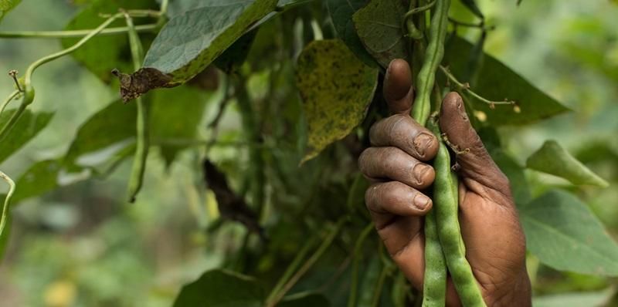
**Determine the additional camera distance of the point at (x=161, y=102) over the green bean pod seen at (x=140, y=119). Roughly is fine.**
About 218 mm.

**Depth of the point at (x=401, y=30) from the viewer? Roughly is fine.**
Its depth is about 613 mm.

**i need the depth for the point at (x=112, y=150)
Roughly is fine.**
Around 887 mm.

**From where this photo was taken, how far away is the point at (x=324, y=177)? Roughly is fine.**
About 822 mm.

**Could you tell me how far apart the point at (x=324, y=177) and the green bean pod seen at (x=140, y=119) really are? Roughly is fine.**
The distance is about 155 mm.

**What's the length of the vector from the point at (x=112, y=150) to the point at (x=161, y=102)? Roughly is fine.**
It comes to 81 mm.

